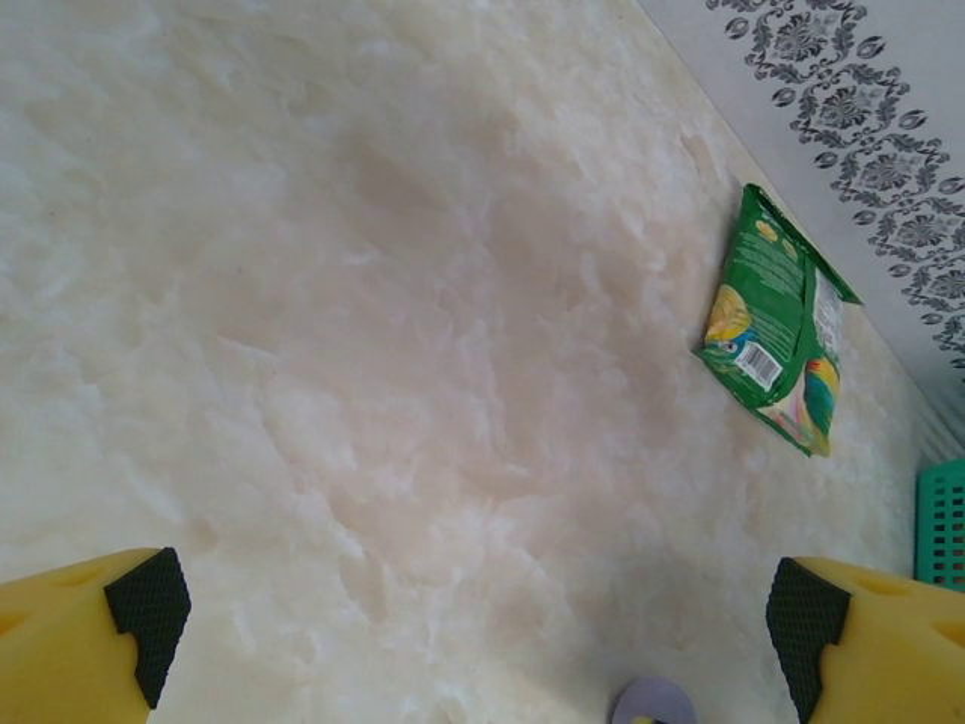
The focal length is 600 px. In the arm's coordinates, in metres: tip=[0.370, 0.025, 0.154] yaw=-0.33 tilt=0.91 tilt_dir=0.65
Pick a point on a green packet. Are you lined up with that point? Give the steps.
Green packet: pixel (772, 340)
Spot straight below the gripper: (237, 550)
Offset right in the image ≈ 0.303 m
Offset up in the image ≈ 0.123 m
Image right, in the arm's axes = (cos(yaw), sin(yaw)) = (cos(-0.33), sin(-0.33)) = (0.946, -0.324)
Image up, in the arm's axes = (-sin(yaw), cos(yaw)) = (0.324, 0.946)
Move = offset right × image right + offset up × image up = 0.303 × (0.946, -0.324) + 0.123 × (0.324, 0.946) = (0.326, 0.018) m
Goal = tip + move = (0.370, 0.025) + (0.326, 0.018) = (0.696, 0.043) m
Length of the move = √(0.326² + 0.018²) = 0.326 m
Lined up (within 0.02 m)? 0.326 ≥ 0.02, so no
